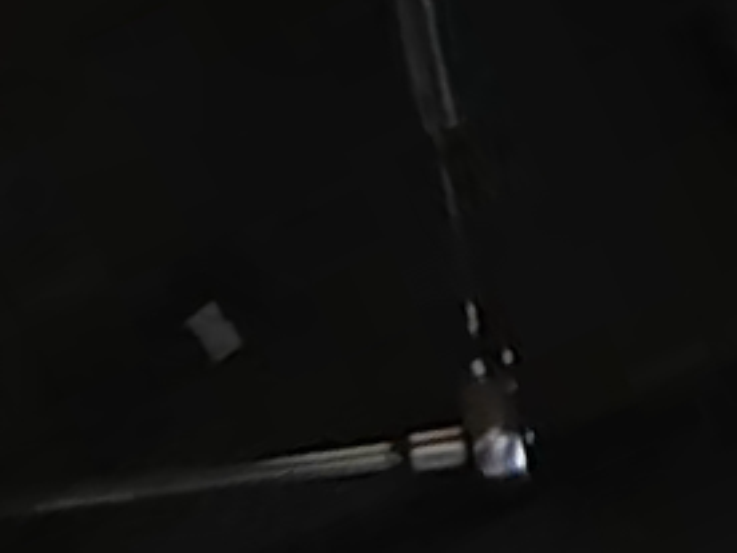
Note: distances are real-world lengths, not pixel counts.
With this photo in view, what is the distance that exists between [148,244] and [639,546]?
0.204 m

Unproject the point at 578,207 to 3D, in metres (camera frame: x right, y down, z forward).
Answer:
(0.069, -0.023, 0.530)

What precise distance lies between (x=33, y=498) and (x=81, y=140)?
13.1 centimetres

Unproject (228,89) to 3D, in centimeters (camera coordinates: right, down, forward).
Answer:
(-5.0, -6.8, 58.8)

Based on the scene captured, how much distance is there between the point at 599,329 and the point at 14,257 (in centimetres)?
20.7

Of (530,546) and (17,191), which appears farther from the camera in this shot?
(17,191)

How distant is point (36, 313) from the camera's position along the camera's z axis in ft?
1.868

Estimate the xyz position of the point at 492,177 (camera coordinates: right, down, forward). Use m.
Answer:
(0.042, -0.033, 0.538)

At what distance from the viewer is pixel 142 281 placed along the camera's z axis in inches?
22.54

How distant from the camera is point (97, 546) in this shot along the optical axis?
52.8cm

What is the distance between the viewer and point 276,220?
0.572 metres

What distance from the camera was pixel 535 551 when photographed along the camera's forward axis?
1.641 feet

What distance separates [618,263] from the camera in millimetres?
524

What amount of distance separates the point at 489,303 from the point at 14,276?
16.8 cm

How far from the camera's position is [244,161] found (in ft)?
1.901

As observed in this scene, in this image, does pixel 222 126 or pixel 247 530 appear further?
pixel 222 126

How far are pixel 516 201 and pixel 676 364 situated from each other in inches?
2.99

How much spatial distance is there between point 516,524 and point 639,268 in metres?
0.092

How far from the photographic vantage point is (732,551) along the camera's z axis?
0.486 m

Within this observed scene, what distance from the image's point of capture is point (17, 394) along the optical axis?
55.7 centimetres

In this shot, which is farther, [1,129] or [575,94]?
[1,129]
